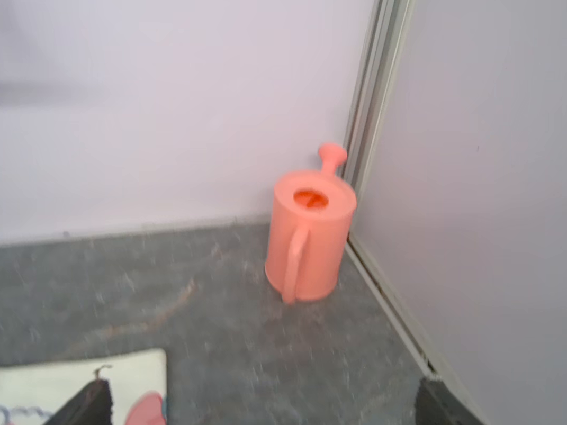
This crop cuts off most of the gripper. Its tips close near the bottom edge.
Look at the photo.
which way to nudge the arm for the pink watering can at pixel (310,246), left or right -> Right
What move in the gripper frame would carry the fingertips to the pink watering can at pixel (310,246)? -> Right by 2.1 inches, down by 5.0 inches, forward by 10.6 inches
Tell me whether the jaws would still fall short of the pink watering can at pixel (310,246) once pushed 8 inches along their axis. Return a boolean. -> True
